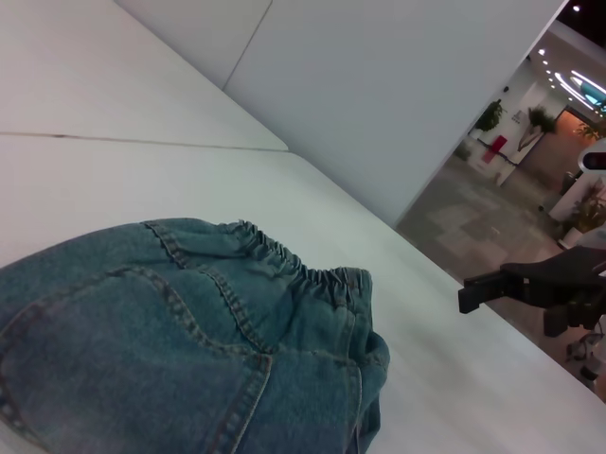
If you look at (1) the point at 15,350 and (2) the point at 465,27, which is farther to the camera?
(2) the point at 465,27

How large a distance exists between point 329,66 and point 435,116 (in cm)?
19.0

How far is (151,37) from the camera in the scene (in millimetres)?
1037

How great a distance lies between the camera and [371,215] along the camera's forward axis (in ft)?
2.854

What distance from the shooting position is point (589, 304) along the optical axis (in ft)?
1.567

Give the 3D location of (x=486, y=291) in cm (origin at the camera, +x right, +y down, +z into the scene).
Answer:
(18.0, 5.9, 54.9)

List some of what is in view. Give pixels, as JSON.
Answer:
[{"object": "shorts", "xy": [181, 331]}]

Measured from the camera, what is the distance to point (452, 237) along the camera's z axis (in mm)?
4148

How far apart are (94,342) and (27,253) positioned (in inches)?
4.08

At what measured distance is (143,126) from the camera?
65.1cm

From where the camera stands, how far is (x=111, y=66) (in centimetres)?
76.5

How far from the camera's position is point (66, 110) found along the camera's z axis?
0.573 metres

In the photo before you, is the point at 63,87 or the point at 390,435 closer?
the point at 390,435

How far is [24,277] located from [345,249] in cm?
42.7

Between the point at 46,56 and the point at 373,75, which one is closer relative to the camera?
the point at 46,56

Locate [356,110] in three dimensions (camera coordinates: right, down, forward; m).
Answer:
(0.096, -0.192, 0.923)

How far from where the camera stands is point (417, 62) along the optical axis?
0.873 m

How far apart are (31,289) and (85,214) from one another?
5.39 inches
